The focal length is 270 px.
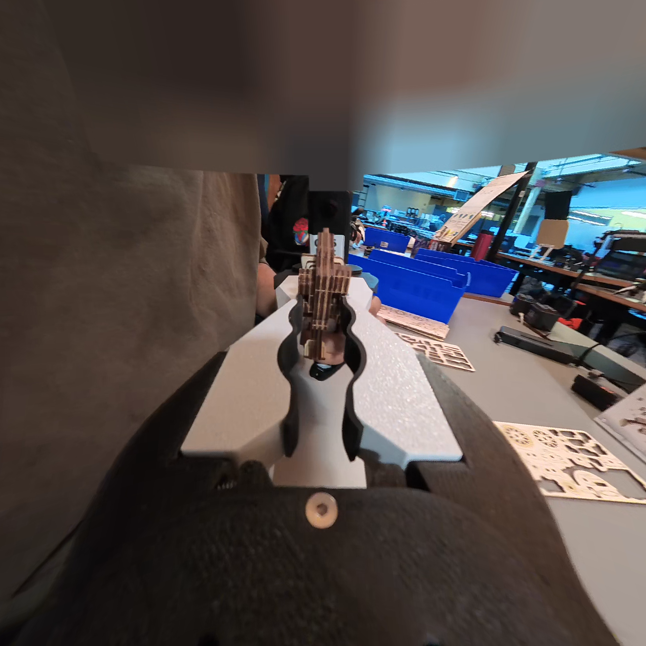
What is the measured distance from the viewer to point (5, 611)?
0.358 feet

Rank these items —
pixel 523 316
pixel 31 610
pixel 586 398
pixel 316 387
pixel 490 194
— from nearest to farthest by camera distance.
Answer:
pixel 31 610
pixel 316 387
pixel 586 398
pixel 523 316
pixel 490 194

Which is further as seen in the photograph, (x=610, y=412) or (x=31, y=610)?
(x=610, y=412)

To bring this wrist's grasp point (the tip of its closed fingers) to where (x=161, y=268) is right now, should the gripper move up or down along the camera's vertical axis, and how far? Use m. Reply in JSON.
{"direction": "up", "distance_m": 0.019}

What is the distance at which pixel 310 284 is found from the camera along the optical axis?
0.14 meters

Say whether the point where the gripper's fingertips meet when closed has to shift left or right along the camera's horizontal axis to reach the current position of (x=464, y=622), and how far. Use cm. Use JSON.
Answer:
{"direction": "right", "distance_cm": 2.0}

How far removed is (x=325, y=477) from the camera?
22.3 centimetres

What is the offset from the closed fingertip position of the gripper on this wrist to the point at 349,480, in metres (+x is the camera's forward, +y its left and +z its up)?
(0.072, -0.022, -0.145)

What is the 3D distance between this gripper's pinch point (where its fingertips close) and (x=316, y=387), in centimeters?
20.0

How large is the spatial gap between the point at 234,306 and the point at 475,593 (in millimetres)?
246

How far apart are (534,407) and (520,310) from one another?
0.54m

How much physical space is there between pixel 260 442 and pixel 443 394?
52 mm

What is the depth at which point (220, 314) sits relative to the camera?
0.23 metres

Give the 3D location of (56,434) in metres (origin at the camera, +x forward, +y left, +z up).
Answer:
(0.112, 0.111, -0.046)

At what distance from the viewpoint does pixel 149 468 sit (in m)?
0.06

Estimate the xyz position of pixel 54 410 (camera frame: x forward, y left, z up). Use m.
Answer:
(0.113, 0.112, -0.037)

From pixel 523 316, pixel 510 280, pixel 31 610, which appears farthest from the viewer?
pixel 510 280

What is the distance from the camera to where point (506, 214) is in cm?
156.8

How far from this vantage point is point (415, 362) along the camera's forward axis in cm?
9.0

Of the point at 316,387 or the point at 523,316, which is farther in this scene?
the point at 523,316

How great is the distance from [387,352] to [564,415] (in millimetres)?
426

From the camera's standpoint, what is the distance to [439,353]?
0.47 m

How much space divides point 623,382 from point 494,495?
2.217ft

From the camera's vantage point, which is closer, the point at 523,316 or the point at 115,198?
the point at 115,198

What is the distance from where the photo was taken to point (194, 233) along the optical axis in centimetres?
18.6

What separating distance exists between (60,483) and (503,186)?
5.167ft

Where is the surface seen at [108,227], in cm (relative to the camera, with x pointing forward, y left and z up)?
(13.2, 10.5, 4.7)
